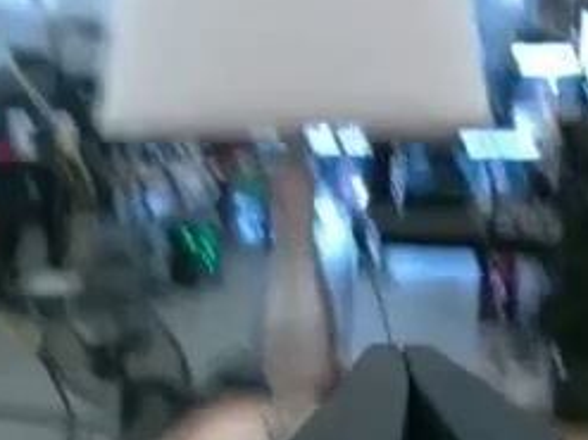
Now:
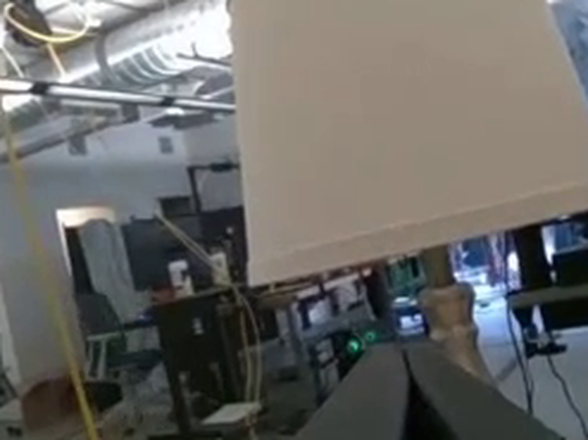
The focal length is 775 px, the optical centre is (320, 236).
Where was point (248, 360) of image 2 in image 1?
[77, 229]
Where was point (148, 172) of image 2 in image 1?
[8, 17]
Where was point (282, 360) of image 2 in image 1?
[114, 239]
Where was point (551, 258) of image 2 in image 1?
[399, 196]
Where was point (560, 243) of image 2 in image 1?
[410, 185]
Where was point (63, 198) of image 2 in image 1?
out of view
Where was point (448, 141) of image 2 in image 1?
[336, 32]
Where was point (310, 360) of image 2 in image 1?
[143, 245]
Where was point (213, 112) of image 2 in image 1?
out of view
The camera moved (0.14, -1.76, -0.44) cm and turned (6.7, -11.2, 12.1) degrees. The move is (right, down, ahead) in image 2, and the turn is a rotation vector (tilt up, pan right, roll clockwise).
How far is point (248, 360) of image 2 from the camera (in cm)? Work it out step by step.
Same point in image 1: (77, 229)
Lens distortion: small
With the camera's turn undone = (77, 229) rotated by (-6.7, 11.2, -12.1) degrees = (247, 352)
Disparity in y = 352 − 360 = -8 px, too small to triangulate
Depth ≈ 497.4 cm
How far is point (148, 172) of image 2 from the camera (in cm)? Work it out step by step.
Same point in image 1: (8, 17)
Lens distortion: small
With the camera's turn undone = (8, 17) rotated by (-6.7, 11.2, -12.1) degrees = (151, 171)
Disparity in x = 151 − 148 = 3 px, too small to triangulate
Depth ≈ 594.7 cm
